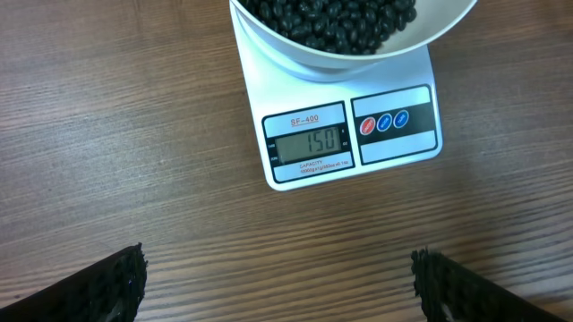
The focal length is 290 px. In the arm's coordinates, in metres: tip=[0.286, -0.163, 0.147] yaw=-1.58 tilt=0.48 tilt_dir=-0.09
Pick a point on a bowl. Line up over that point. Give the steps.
Bowl: pixel (440, 19)
Going straight down, the gripper lands at: (278, 205)
Gap right in the picture ≈ 0.095 m
Gap up in the picture ≈ 0.122 m
Picture right, in the arm's axes = (cos(yaw), sin(yaw)) = (cos(-1.58), sin(-1.58)) = (-0.009, -1.000)
Picture up, in the arm's axes = (-sin(yaw), cos(yaw)) = (1.000, -0.009)
Move = gap right * picture right + gap up * picture up = 0.095 * (-0.009, -1.000) + 0.122 * (1.000, -0.009) = (0.121, -0.096) m
New position = tip + move = (0.286, -0.163) + (0.121, -0.096) = (0.407, -0.259) m
Distance to move = sqrt(0.121^2 + (-0.096)^2) = 0.154 m
Lined up before the move (within 0.02 m)? 0.154 >= 0.02, so no
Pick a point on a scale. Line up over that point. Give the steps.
Scale: pixel (346, 122)
Going straight down, the gripper lands at: (278, 205)
Gap right in the picture ≈ 0.054 m
Gap up in the picture ≈ 0.070 m
Picture right, in the arm's axes = (cos(yaw), sin(yaw)) = (cos(-1.58), sin(-1.58)) = (-0.009, -1.000)
Picture up, in the arm's axes = (-sin(yaw), cos(yaw)) = (1.000, -0.009)
Move = gap right * picture right + gap up * picture up = 0.054 * (-0.009, -1.000) + 0.070 * (1.000, -0.009) = (0.070, -0.055) m
New position = tip + move = (0.286, -0.163) + (0.070, -0.055) = (0.356, -0.218) m
Distance to move = sqrt(0.070^2 + (-0.055)^2) = 0.089 m
Lined up before the move (within 0.02 m)? 0.089 >= 0.02, so no
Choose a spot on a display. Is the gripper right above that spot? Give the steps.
Display: pixel (313, 143)
Going straight down, the gripper lands at: (278, 205)
Gap right in the picture ≈ 0.028 m
Gap up in the picture ≈ 0.052 m
Picture right, in the arm's axes = (cos(yaw), sin(yaw)) = (cos(-1.58), sin(-1.58)) = (-0.009, -1.000)
Picture up, in the arm's axes = (-sin(yaw), cos(yaw)) = (1.000, -0.009)
Move = gap right * picture right + gap up * picture up = 0.028 * (-0.009, -1.000) + 0.052 * (1.000, -0.009) = (0.052, -0.028) m
New position = tip + move = (0.286, -0.163) + (0.052, -0.028) = (0.338, -0.191) m
Distance to move = sqrt(0.052^2 + (-0.028)^2) = 0.059 m
Lined up (within 0.02 m)? 0.059 >= 0.02, so no
